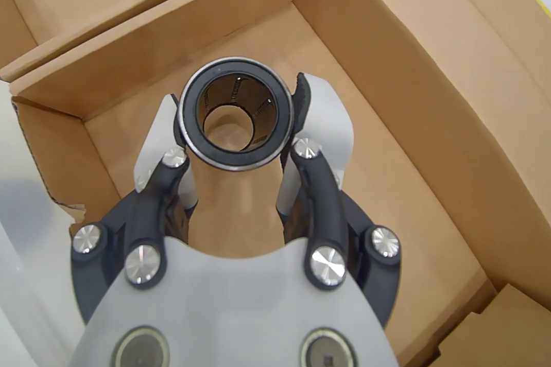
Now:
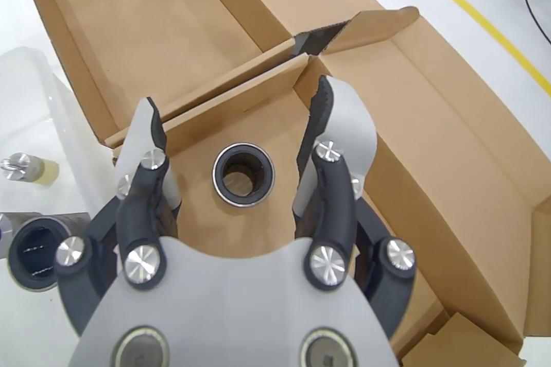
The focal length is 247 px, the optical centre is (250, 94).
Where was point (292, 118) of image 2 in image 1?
[296, 41]
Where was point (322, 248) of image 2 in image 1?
on the gripper
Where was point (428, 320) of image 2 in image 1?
[469, 295]
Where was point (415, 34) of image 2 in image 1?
out of view
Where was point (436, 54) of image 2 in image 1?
out of view
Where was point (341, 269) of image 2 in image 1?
on the gripper
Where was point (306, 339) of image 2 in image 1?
on the gripper
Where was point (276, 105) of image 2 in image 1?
[270, 26]
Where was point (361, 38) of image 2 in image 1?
out of view
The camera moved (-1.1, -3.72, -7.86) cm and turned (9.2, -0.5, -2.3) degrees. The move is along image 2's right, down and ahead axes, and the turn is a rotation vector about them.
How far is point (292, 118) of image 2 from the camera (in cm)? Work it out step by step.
In image 1: (296, 41)
Lens distortion: small
With the camera's turn undone = (296, 41) rotated by (-9.2, 0.5, 2.3) degrees = (299, 83)
Disparity in y = 83 − 118 = -35 px
Pixels from centre = 83 − 94 = -11 px
Depth = (focal length × move down − pixels from centre × move ahead) ÷ disparity = (247 × (-3.72) − (-11) × (-7.86)) ÷ (-35) = (-918.84 − 86.46) ÷ (-35) = -1005.3 ÷ (-35) = 28.7 cm
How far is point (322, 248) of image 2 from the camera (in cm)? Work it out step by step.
In image 1: it moves with the camera, so can't triangulate
Estimated depth ≈ 5.9 cm
